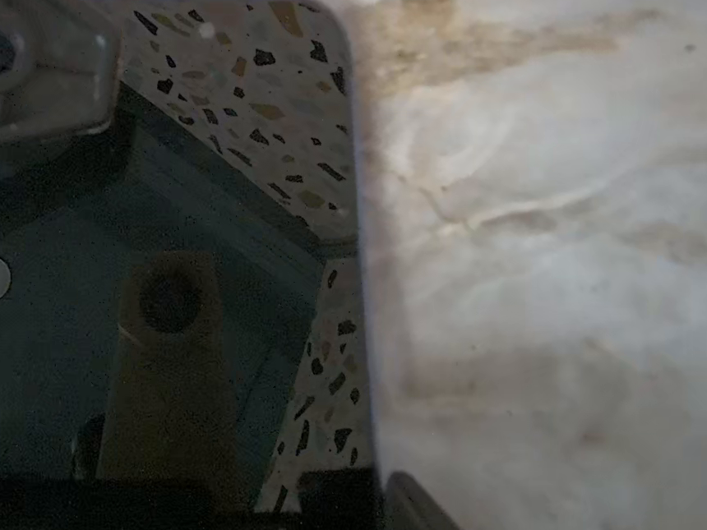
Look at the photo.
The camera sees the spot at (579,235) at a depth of 113 mm.
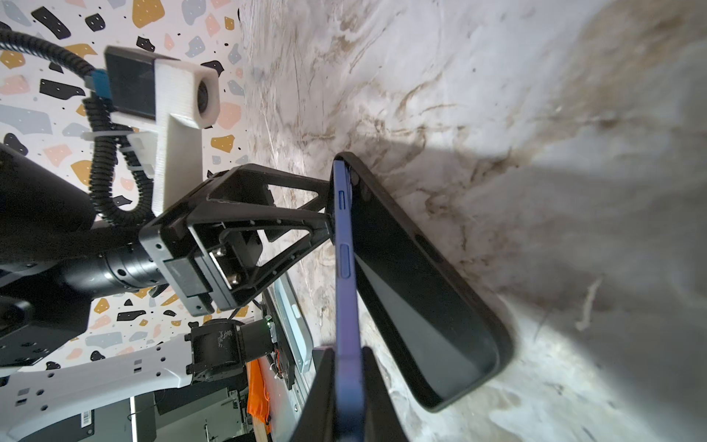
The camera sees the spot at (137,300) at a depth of 644 mm.
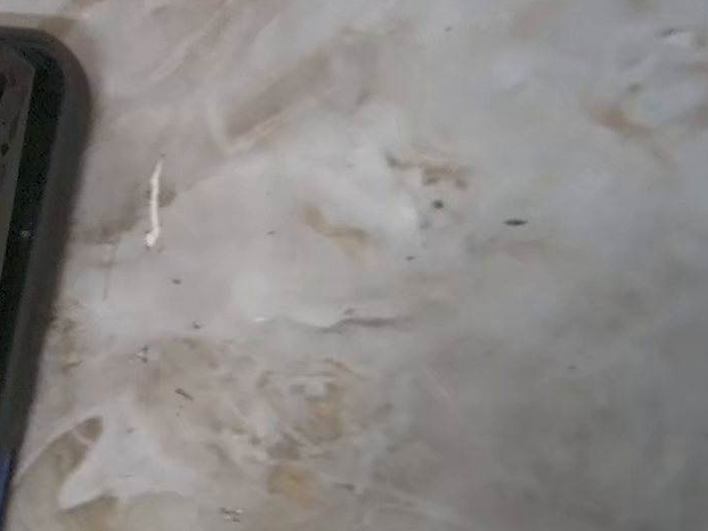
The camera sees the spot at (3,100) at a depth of 149 mm.
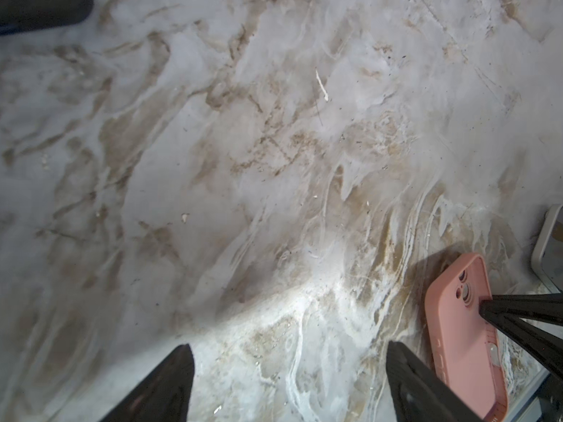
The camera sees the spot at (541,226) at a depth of 236 mm.
